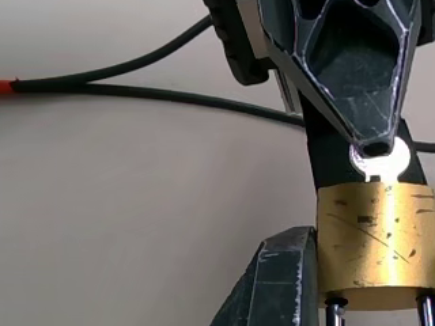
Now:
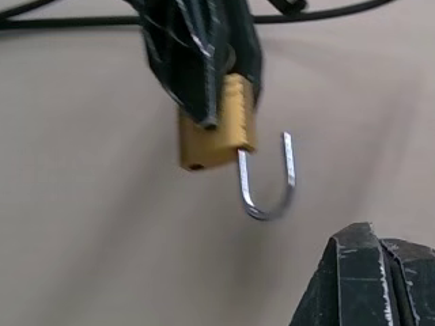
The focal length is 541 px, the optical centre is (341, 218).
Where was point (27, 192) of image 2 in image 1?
[19, 205]
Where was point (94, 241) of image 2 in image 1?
[81, 267]
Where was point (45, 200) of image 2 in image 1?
[36, 216]
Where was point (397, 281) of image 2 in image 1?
on the gripper
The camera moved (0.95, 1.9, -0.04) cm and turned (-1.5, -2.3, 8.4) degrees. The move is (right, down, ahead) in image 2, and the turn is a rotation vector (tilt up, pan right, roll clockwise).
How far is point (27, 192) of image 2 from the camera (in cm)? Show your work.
Same point in image 1: (19, 205)
Lens distortion: too large to triangulate
Estimated depth ~ 23.1 cm
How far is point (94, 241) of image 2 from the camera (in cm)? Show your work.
Same point in image 1: (81, 267)
Lens distortion: small
Without the rotation = (81, 267) rotated by (1.5, 2.3, -8.4) degrees = (117, 287)
Disparity in y = 287 - 241 = 46 px
Pixels from centre = 287 - 218 = 69 px
Depth = (focal length * move down - pixels from centre * move ahead) / disparity = (541 * 1.9 - 69 * (-0.04)) / 46 = (1027.9 - (-2.76)) / 46 = 1030.66 / 46 = 22.4 cm
